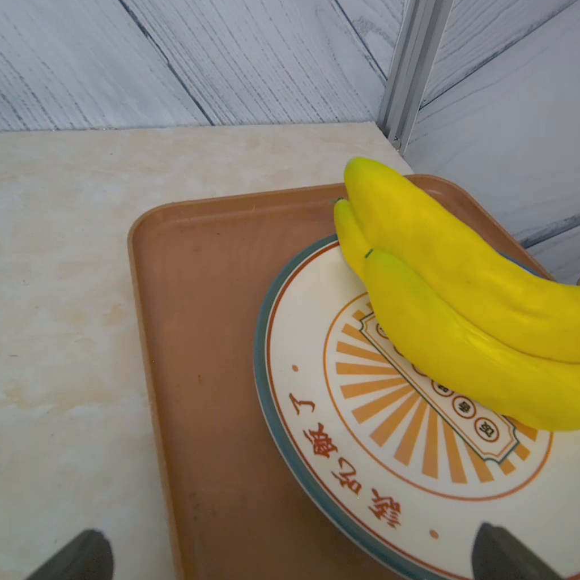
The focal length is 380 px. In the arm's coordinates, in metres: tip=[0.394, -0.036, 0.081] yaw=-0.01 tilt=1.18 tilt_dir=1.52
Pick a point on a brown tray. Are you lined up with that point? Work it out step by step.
Brown tray: pixel (273, 572)
Spot straight below the gripper: (279, 574)
Error right in the picture ≈ -0.002 m
Error up in the picture ≈ 0.000 m
Picture right, in the arm's axes = (cos(yaw), sin(yaw)) = (cos(-0.01), sin(-0.01)) = (1.000, -0.010)
Picture up, in the arm's axes = (-sin(yaw), cos(yaw)) = (0.010, 1.000)
Move = error right × picture right + error up × picture up = -0.002 × (1.000, -0.010) + 0.000 × (0.010, 1.000) = (-0.002, 0.000) m
Target = tip + move = (0.394, -0.036) + (-0.002, 0.000) = (0.392, -0.036) m
Distance to move = √((-0.002)² + 0.000²) = 0.002 m
Lined up (within 0.02 m)? 0.002 < 0.02, so yes
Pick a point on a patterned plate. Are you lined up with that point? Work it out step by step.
Patterned plate: pixel (405, 459)
Spot straight below the gripper: (279, 574)
Error right in the picture ≈ 0.054 m
Error up in the picture ≈ 0.041 m
Picture right, in the arm's axes = (cos(yaw), sin(yaw)) = (cos(-0.01), sin(-0.01)) = (1.000, -0.010)
Picture up, in the arm's axes = (-sin(yaw), cos(yaw)) = (0.010, 1.000)
Move = error right × picture right + error up × picture up = 0.054 × (1.000, -0.010) + 0.041 × (0.010, 1.000) = (0.054, 0.040) m
Target = tip + move = (0.394, -0.036) + (0.054, 0.040) = (0.448, 0.004) m
Distance to move = √(0.054² + 0.040²) = 0.067 m
Lined up (within 0.02 m)? 0.067 ≥ 0.02, so no
